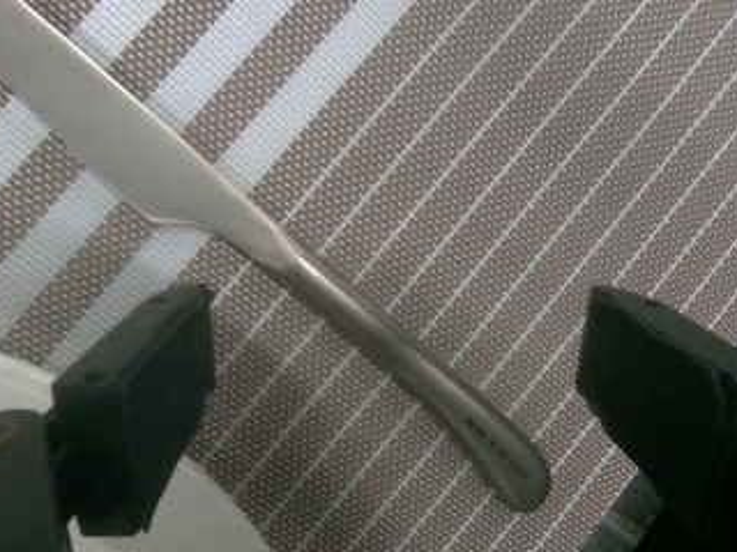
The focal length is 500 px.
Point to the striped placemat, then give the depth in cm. [558, 173], 16.1 centimetres
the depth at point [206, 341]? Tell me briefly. It's roughly 9.4 centimetres from the lens.
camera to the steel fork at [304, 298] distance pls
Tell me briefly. There isn't a steel fork in this view.
